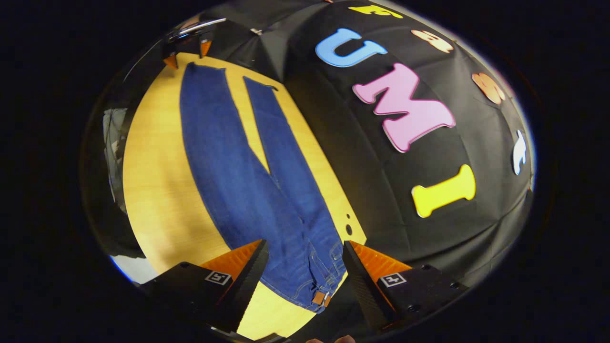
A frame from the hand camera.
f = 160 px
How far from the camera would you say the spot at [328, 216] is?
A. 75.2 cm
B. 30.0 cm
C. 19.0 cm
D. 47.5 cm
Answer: D
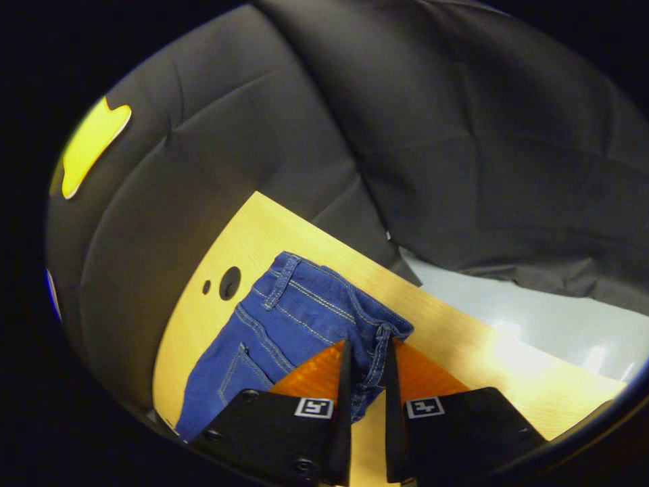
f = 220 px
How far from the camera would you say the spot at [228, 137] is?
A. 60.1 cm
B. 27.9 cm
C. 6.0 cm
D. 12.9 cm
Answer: B
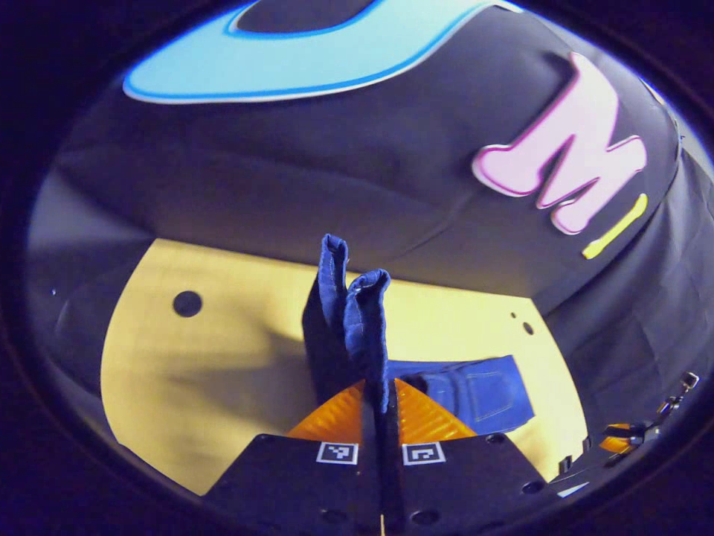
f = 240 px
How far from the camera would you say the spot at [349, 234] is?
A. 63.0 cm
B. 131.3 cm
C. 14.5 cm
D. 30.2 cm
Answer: D
